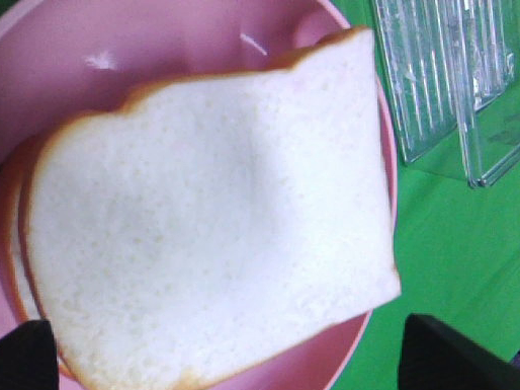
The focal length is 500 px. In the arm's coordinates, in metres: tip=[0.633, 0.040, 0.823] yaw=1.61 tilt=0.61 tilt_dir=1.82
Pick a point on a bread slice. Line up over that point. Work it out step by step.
Bread slice: pixel (205, 225)
Going straight down, the gripper lands at: (151, 297)
Offset right in the picture ≈ 0.018 m
Offset up in the picture ≈ 0.020 m
Picture right, in the arm's axes = (cos(yaw), sin(yaw)) = (cos(1.61), sin(1.61)) = (-0.039, 0.999)
Picture up, in the arm's axes = (-sin(yaw), cos(yaw)) = (-0.999, -0.039)
Move = offset right × picture right + offset up × picture up = 0.018 × (-0.039, 0.999) + 0.020 × (-0.999, -0.039) = (-0.021, 0.017) m
Goal = tip + move = (0.633, 0.040) + (-0.021, 0.017) = (0.612, 0.057) m
Distance to move = √((-0.021)² + 0.017²) = 0.027 m
Lined up already (within 0.02 m)? 0.027 ≥ 0.02, so no
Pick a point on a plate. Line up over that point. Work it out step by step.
Plate: pixel (53, 60)
Going straight down, the gripper lands at: (151, 297)
Offset right in the picture ≈ -0.012 m
Offset up in the picture ≈ 0.070 m
Picture right, in the arm's axes = (cos(yaw), sin(yaw)) = (cos(1.61), sin(1.61)) = (-0.039, 0.999)
Picture up, in the arm's axes = (-sin(yaw), cos(yaw)) = (-0.999, -0.039)
Move = offset right × picture right + offset up × picture up = -0.012 × (-0.039, 0.999) + 0.070 × (-0.999, -0.039) = (-0.069, -0.015) m
Goal = tip + move = (0.633, 0.040) + (-0.069, -0.015) = (0.564, 0.025) m
Distance to move = √((-0.069)² + (-0.015)²) = 0.071 m
Lined up already (within 0.02 m)? 0.071 ≥ 0.02, so no
